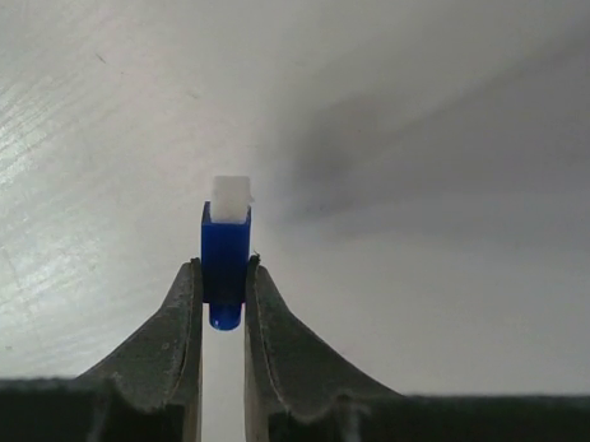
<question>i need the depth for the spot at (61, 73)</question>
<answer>It's about 15.3 cm away.</answer>
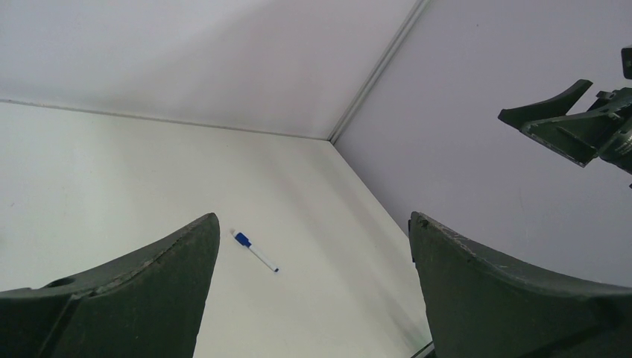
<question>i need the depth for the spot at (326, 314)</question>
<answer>It's about 59.6 cm away.</answer>
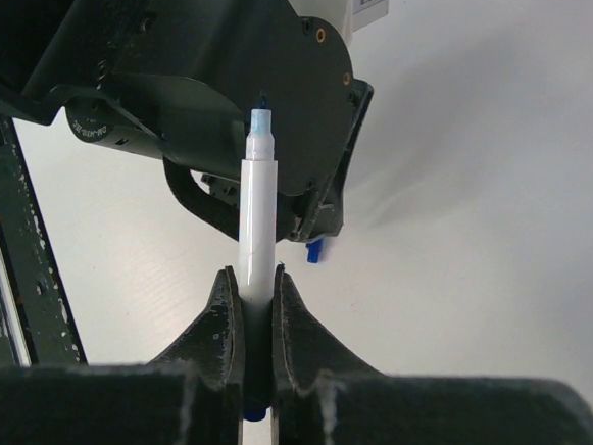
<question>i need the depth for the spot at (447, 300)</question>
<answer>It's about 33.7 cm away.</answer>
